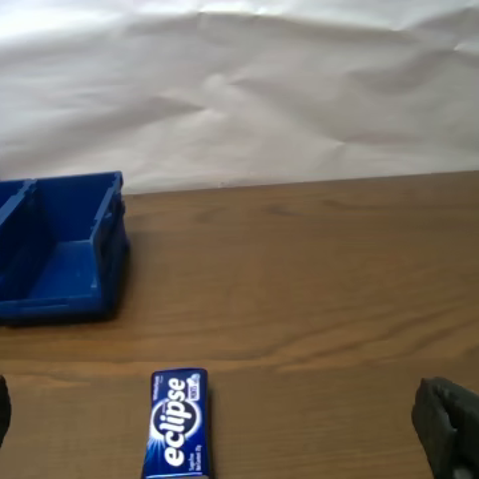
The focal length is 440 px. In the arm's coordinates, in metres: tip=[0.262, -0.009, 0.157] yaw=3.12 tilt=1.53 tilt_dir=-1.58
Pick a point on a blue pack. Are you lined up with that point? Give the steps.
Blue pack: at (178, 447)
Where the gripper would land if it went straight down: below the picture
Offset right in the picture ≈ -0.034 m
Offset up in the picture ≈ 0.083 m
Picture right, in the arm's axes = (cos(yaw), sin(yaw)) = (cos(3.12), sin(3.12)) = (-1.000, 0.022)
Picture up, in the arm's axes = (-sin(yaw), cos(yaw)) = (-0.022, -1.000)
Move = offset right * picture right + offset up * picture up = -0.034 * (-1.000, 0.022) + 0.083 * (-0.022, -1.000) = (0.032, -0.084) m
Target = tip + move = (0.262, -0.009) + (0.032, -0.084) = (0.294, -0.093) m
Length of the move = sqrt(0.032^2 + (-0.084)^2) = 0.090 m
Lined up (within 0.02 m)? 0.090 >= 0.02, so no
